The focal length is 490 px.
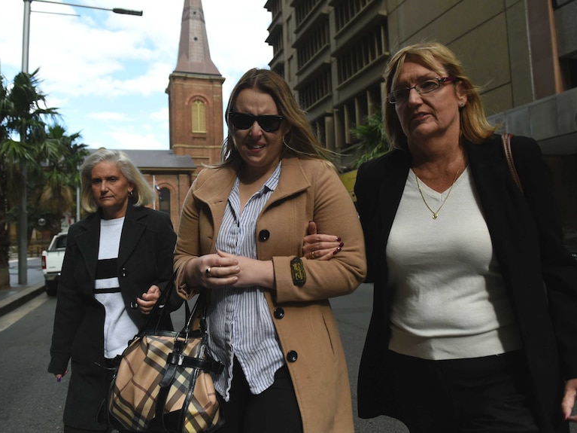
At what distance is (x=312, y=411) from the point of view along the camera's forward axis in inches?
65.1

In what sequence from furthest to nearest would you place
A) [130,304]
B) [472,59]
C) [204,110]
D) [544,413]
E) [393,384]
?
[204,110] → [472,59] → [130,304] → [393,384] → [544,413]

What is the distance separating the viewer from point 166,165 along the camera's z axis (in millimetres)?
64216

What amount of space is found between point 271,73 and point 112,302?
5.19 ft

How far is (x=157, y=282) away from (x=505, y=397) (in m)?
1.91

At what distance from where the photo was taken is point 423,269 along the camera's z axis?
176 cm

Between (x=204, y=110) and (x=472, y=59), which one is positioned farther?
(x=204, y=110)

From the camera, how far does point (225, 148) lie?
2234mm

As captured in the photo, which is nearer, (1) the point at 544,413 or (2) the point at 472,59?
(1) the point at 544,413

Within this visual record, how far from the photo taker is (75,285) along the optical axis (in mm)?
2753

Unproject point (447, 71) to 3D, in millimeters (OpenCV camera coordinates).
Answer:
(599, -546, 1850)

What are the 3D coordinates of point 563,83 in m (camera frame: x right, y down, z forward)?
(7.49, -3.63, 13.50)

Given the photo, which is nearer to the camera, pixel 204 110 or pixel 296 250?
pixel 296 250

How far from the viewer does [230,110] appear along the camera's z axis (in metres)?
1.95

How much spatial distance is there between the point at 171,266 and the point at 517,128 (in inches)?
496

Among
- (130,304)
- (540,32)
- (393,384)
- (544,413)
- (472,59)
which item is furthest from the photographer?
(472,59)

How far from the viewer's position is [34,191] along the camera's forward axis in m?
26.4

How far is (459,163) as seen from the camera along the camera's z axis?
1859 millimetres

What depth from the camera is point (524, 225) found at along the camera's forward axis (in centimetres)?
164

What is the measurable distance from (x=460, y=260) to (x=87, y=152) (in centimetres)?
3012

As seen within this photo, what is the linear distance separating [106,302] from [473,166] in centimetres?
202

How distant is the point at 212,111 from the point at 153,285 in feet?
215

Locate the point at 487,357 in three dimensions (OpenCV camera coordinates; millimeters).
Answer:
(670, 473, 1659)
